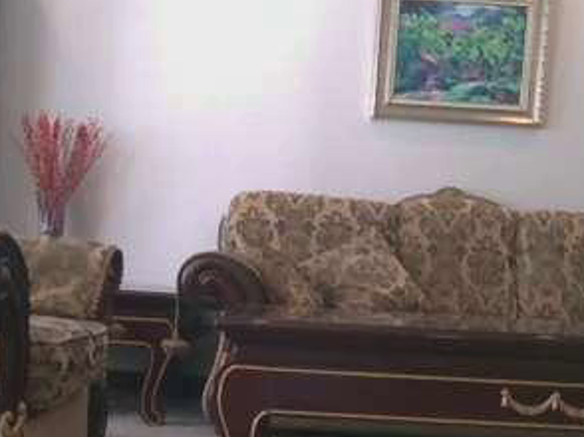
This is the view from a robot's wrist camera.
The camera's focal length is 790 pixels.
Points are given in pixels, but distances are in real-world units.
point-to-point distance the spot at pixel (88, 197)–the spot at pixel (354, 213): 1.27 m
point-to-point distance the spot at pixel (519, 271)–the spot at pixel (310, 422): 1.22 m
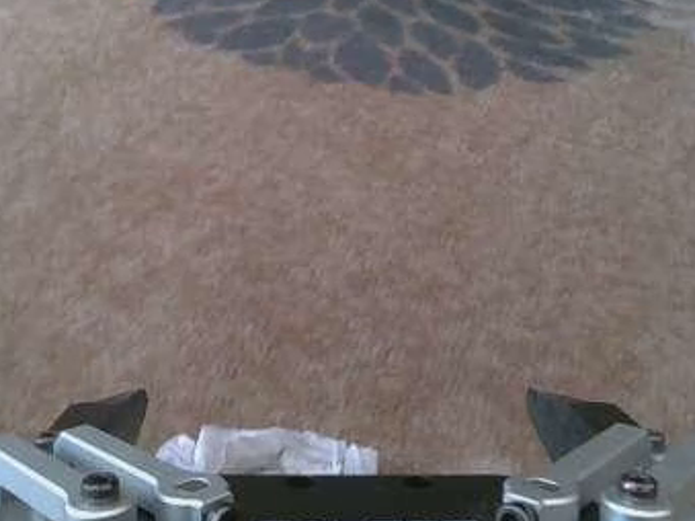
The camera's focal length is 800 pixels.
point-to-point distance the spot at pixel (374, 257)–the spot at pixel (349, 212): 0.03 m
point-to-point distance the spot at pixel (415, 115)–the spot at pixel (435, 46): 0.08 m
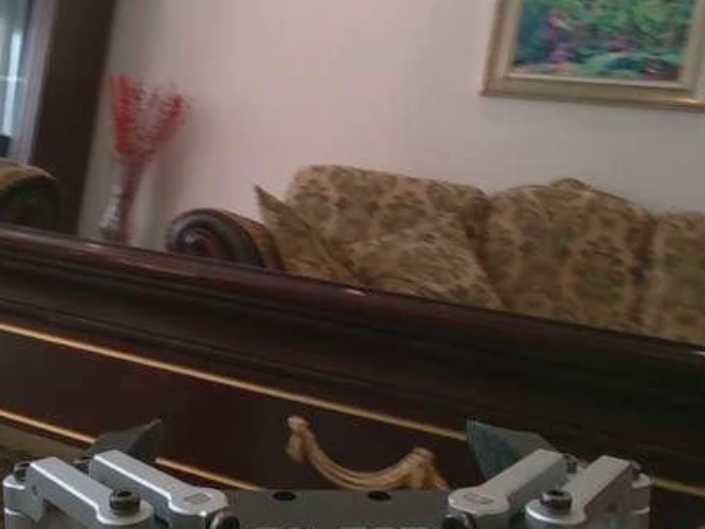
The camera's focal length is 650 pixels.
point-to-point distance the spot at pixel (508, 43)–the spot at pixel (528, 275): 0.99 m
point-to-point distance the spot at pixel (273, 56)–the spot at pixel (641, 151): 1.54 m
